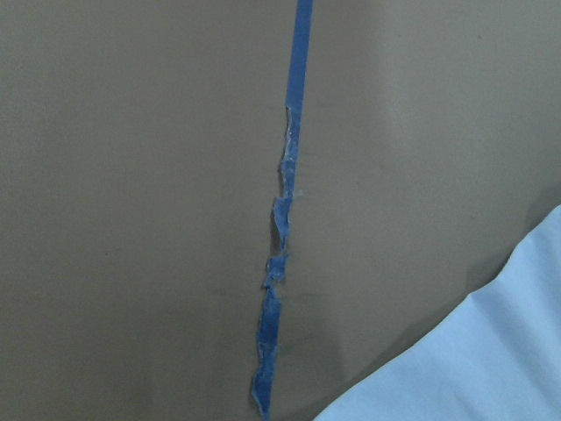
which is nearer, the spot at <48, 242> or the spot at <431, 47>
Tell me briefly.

Going with the spot at <48, 242>.

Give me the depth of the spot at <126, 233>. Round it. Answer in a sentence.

The camera is 20 cm from the spot at <126, 233>.

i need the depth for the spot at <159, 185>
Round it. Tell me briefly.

Roughly 21 cm.

